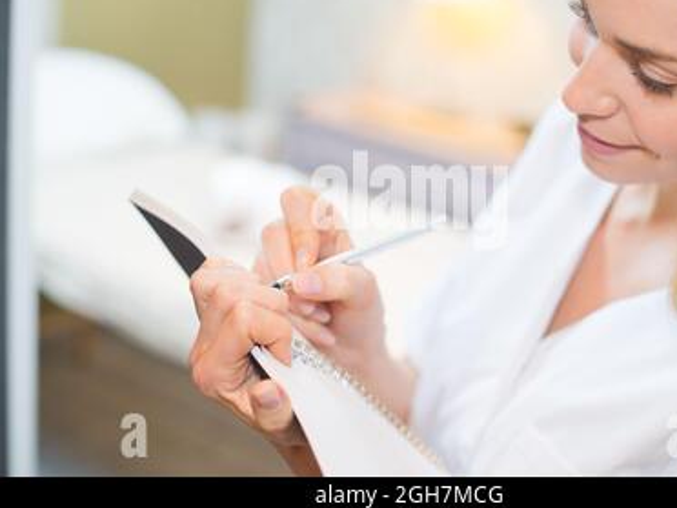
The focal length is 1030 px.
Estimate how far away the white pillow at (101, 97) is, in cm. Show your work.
Opposite edges: (33, 119), (189, 119)
Physical size: about 22.8 cm
Size in pixels = 189 - 33 = 156 px
Depth = focal length * physical size / size in pixels = 1030 * 22.8 / 156 = 150.5 cm
